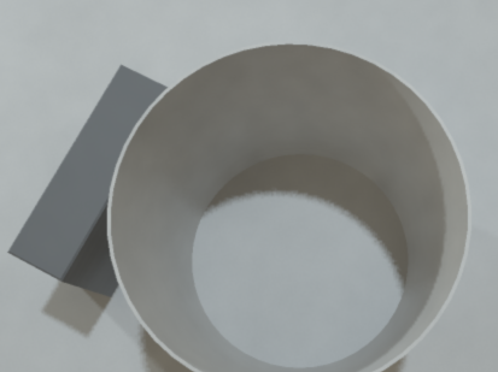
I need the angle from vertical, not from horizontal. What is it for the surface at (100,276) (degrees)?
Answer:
0°
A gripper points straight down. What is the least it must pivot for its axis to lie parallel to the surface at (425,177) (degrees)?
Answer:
3°
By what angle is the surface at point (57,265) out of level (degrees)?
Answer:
0°
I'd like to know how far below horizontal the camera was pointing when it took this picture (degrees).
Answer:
74°
